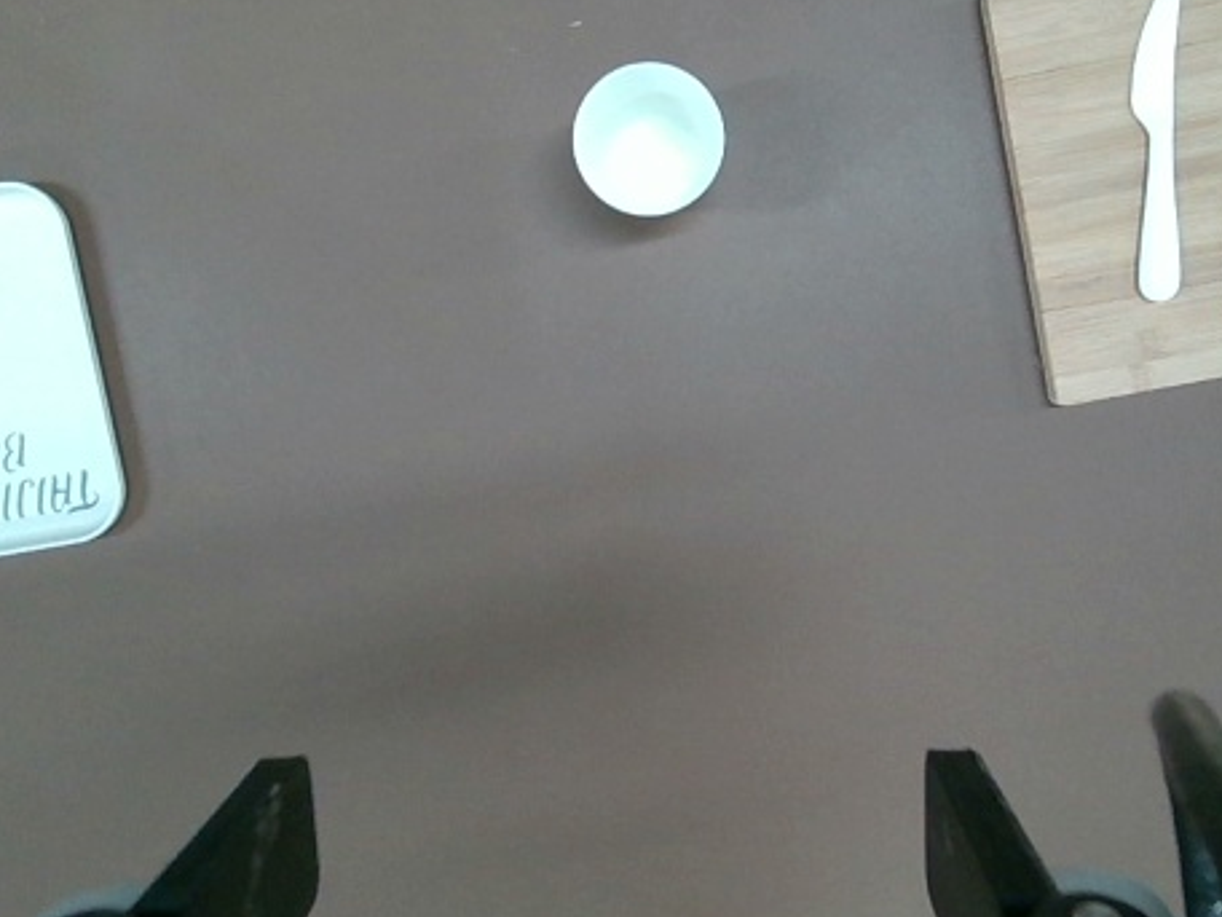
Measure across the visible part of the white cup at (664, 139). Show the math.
Actual span ≈ 7.7 cm
Edges: (574, 139), (724, 139)
Span in the image = 724 − 574 = 150 px
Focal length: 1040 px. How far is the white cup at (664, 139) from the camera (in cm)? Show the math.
Depth = focal length × actual span ÷ span in the image = 1040 × 7.7 ÷ 150 = 53.4 cm
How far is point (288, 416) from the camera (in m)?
0.625
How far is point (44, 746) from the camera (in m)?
0.650
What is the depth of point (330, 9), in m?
0.604
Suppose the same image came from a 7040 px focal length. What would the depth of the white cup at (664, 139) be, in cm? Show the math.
Depth = focal length × actual span ÷ span in the image = 7040 × 7.7 ÷ 150 = 361.4 cm
